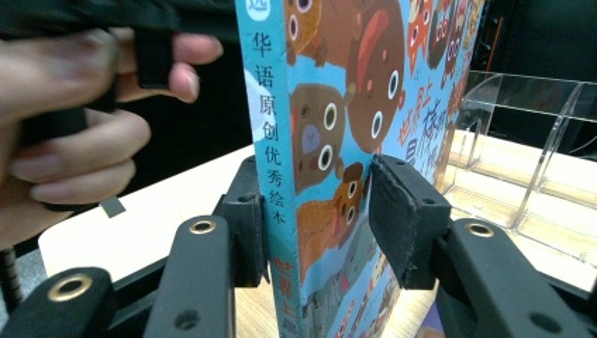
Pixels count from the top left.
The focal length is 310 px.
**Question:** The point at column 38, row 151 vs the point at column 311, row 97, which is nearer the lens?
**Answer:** point at column 311, row 97

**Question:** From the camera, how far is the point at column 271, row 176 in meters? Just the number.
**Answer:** 0.07

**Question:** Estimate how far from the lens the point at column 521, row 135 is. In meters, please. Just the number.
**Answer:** 1.66

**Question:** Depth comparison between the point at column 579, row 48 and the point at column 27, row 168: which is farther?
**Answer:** point at column 579, row 48

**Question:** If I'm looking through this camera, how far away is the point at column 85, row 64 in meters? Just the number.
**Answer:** 0.09

